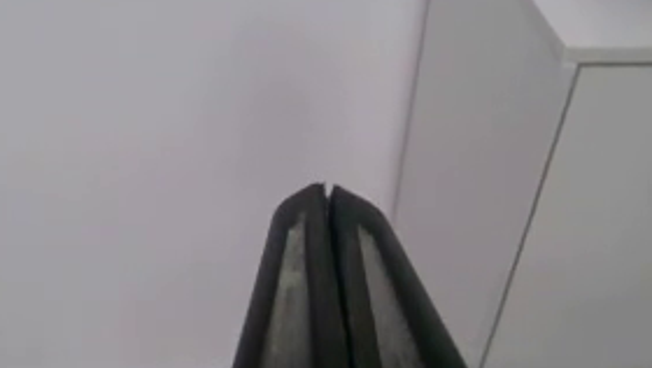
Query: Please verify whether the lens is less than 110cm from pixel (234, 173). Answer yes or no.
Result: yes
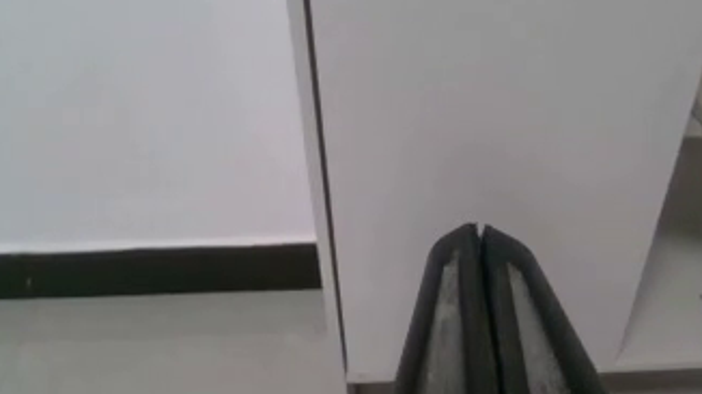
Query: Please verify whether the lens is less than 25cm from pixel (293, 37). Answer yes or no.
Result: no
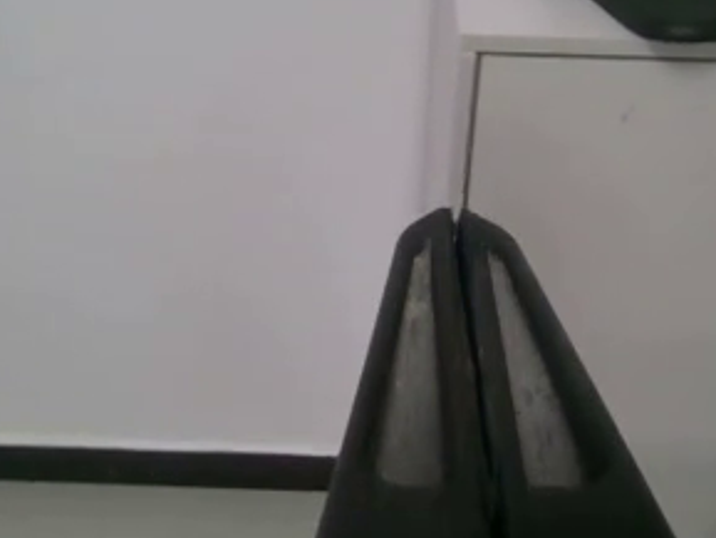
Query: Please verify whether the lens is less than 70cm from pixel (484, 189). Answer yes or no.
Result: yes
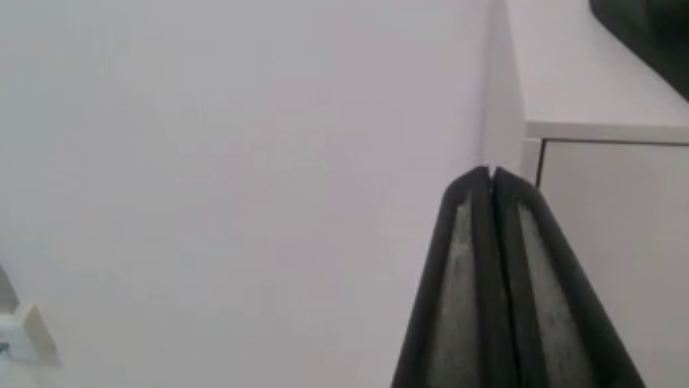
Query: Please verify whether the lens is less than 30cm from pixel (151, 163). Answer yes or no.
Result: no
